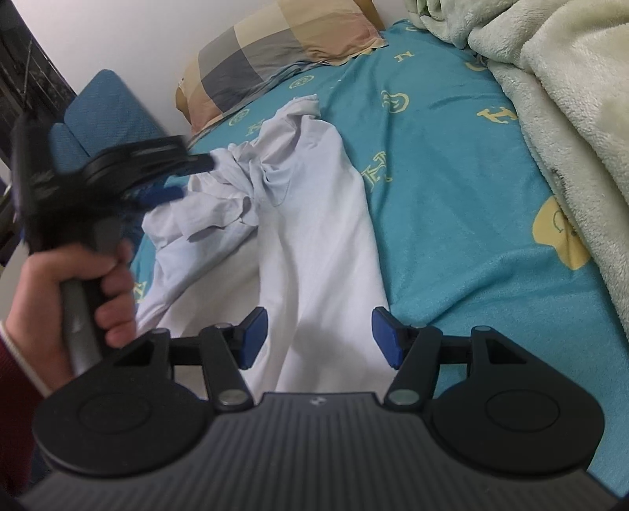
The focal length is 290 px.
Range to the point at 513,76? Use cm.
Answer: 20.8 cm
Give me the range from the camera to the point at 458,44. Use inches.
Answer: 13.8 in
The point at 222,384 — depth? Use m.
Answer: 0.062 m
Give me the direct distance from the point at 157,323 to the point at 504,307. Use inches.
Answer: 13.9 in
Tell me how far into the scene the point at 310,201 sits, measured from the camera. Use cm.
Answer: 30.4 cm
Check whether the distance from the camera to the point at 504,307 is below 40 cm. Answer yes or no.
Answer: yes
